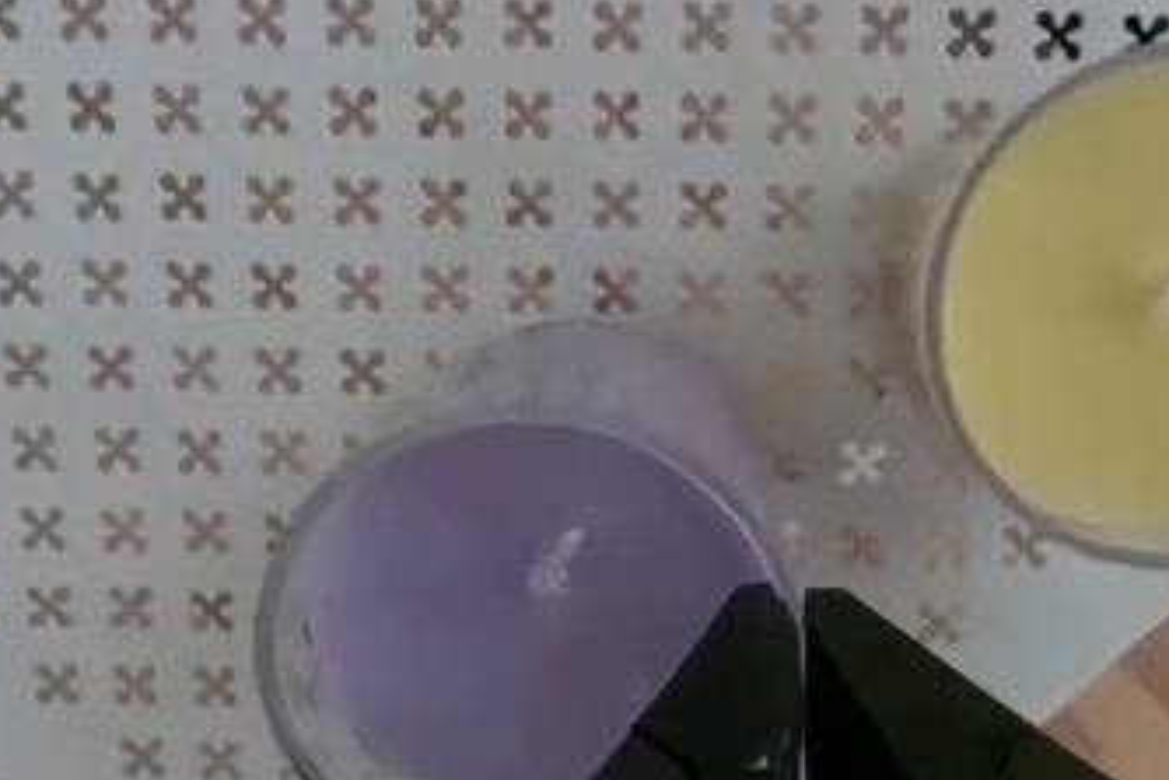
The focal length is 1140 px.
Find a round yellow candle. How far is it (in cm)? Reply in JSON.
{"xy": [1160, 313], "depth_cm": 10.9}
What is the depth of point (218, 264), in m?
0.14
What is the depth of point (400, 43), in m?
0.14
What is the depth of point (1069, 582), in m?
0.15
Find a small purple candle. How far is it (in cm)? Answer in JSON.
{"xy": [516, 561], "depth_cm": 10.7}
